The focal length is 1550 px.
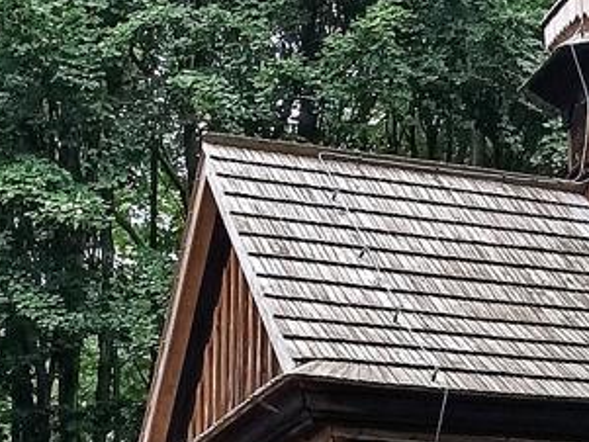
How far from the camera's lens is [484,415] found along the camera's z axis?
391 inches

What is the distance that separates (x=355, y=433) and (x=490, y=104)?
11634 millimetres

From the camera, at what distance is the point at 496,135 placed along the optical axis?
827 inches

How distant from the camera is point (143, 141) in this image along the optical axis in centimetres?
2113

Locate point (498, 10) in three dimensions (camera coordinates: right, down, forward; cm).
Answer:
(254, -263, 1945)

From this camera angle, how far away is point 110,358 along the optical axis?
21.0 metres

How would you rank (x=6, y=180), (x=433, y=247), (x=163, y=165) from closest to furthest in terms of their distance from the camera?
1. (x=433, y=247)
2. (x=6, y=180)
3. (x=163, y=165)

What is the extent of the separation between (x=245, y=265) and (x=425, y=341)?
4.50 feet

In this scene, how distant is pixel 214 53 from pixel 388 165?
8.12 metres

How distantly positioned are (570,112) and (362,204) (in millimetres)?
3854

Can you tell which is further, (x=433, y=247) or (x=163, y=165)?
(x=163, y=165)

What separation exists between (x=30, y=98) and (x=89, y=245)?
2932 millimetres

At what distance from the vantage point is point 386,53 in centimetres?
1870

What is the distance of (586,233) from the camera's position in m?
13.0

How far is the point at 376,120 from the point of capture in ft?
68.7

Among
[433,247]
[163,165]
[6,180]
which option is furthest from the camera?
[163,165]

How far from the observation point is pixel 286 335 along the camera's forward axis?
32.1 feet

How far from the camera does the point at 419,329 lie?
1038 centimetres

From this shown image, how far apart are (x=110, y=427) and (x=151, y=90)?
4.52 m

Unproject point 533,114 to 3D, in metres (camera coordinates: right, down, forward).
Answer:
(3.20, -1.44, 20.80)

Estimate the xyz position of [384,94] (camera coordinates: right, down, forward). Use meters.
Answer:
(1.09, -1.53, 18.94)

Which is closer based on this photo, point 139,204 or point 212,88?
point 212,88

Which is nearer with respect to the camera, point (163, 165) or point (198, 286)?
point (198, 286)
